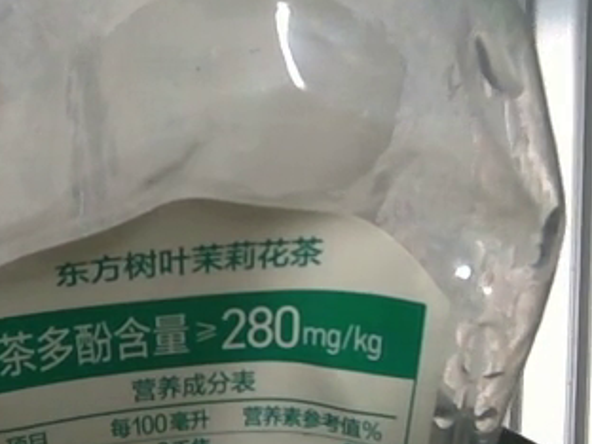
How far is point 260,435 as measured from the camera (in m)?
0.067

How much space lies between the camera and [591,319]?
365 mm

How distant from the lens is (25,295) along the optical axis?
0.190ft

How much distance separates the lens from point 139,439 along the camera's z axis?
65 mm

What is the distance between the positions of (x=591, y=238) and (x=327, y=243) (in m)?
0.340

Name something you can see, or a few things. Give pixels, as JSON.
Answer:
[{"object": "slim bottle", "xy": [236, 179]}]

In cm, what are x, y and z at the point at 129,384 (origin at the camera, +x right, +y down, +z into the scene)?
(-1.4, 1.4, 6.3)

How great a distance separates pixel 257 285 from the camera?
0.200ft

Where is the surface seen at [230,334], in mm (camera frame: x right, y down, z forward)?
(-6, 10, 62)

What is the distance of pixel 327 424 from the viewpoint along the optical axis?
6.7 cm

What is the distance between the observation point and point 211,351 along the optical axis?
63 millimetres

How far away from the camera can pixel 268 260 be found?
2.37 inches
